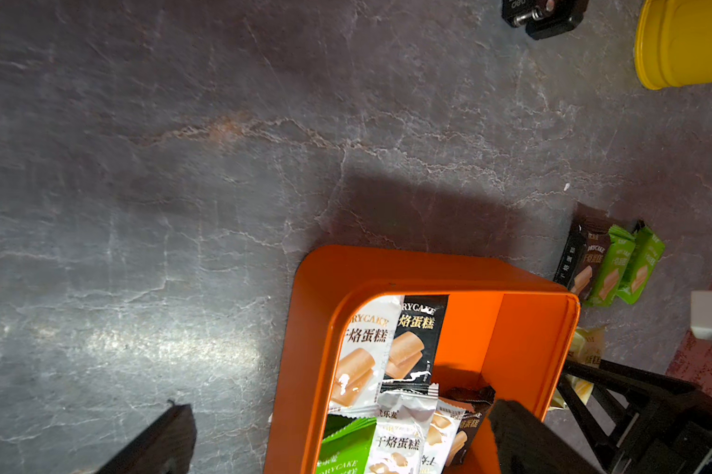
> which way to slide the black packet seen at (476, 400) so it lines up with the gripper, left or right in the photo?
left
> Horizontal position check: is the green packet seen at (622, 245) right or left of the black packet seen at (476, 400) in the image?
right
> To reach the green packet seen at (622, 245), which vertical direction in the picture must the black packet seen at (476, 400) travel?
up
